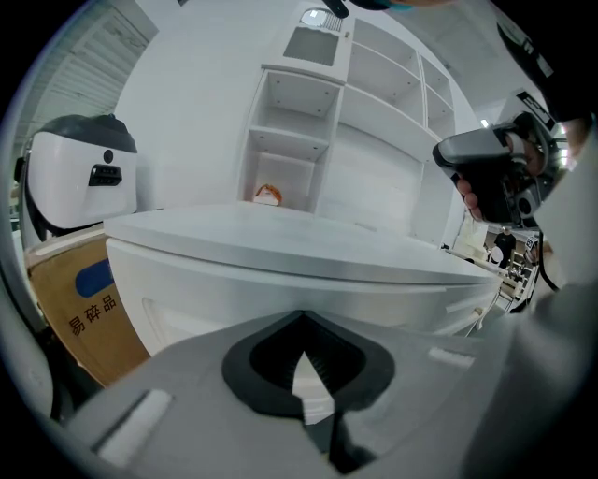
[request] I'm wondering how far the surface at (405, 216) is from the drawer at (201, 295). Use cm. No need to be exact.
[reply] Looks like 98cm.
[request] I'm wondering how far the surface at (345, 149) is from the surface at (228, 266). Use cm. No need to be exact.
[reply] Looks like 75cm.
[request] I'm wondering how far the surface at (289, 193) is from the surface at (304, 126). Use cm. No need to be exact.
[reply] Looks like 33cm.
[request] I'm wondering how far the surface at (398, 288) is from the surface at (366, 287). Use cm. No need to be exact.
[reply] Looks like 4cm.
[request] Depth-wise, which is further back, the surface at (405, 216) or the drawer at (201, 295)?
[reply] It would be the surface at (405, 216).
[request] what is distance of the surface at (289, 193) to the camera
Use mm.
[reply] Roughly 630mm.
